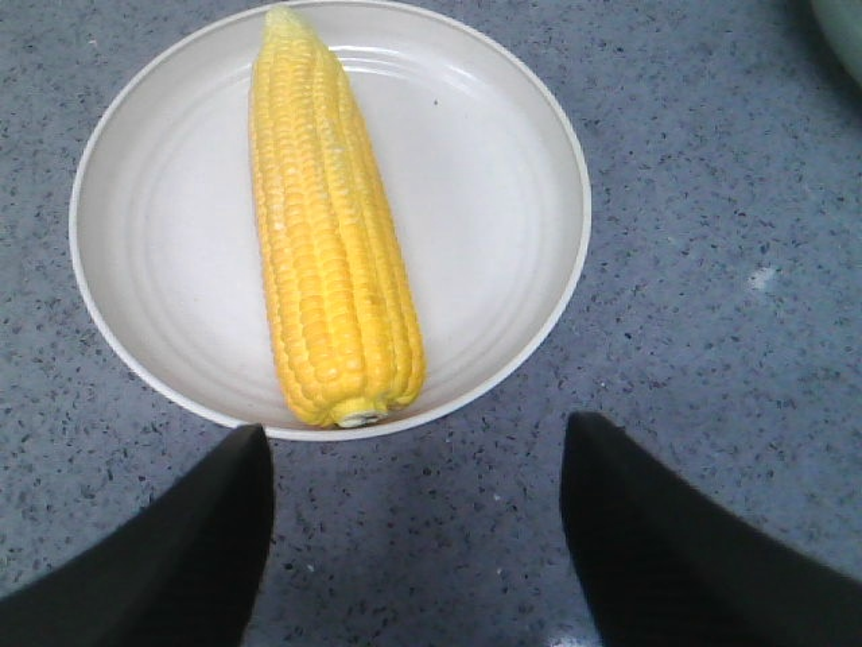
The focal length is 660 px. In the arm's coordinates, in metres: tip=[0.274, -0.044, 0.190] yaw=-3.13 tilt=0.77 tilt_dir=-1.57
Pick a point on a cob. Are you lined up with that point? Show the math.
Cob: pixel (348, 353)
Spot straight below the gripper: (406, 509)
Gap right in the picture ≈ -0.019 m
Gap up in the picture ≈ 0.040 m
Picture right, in the arm's axes = (cos(yaw), sin(yaw)) = (cos(-3.13), sin(-3.13)) = (-1.000, -0.012)
Picture up, in the arm's axes = (-sin(yaw), cos(yaw)) = (0.012, -1.000)
Move = gap right × picture right + gap up × picture up = -0.019 × (-1.000, -0.012) + 0.040 × (0.012, -1.000) = (0.019, -0.040) m
New position = tip + move = (0.274, -0.044) + (0.019, -0.040) = (0.293, -0.084) m
Distance to move = √(0.019² + (-0.040)²) = 0.044 m
Lined up (within 0.02 m)? 0.044 ≥ 0.02, so no
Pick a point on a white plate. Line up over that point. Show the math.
White plate: pixel (480, 155)
Spot straight below the gripper: (406, 509)
Gap right in the picture ≈ 0.031 m
Gap up in the picture ≈ 0.145 m
Picture right, in the arm's axes = (cos(yaw), sin(yaw)) = (cos(-3.13), sin(-3.13)) = (-1.000, -0.012)
Picture up, in the arm's axes = (-sin(yaw), cos(yaw)) = (0.012, -1.000)
Move = gap right × picture right + gap up × picture up = 0.031 × (-1.000, -0.012) + 0.145 × (0.012, -1.000) = (-0.029, -0.145) m
New position = tip + move = (0.274, -0.044) + (-0.029, -0.145) = (0.245, -0.189) m
Distance to move = √((-0.029)² + (-0.145)²) = 0.148 m
Lined up before the move (within 0.02 m)? 0.148 ≥ 0.02, so no
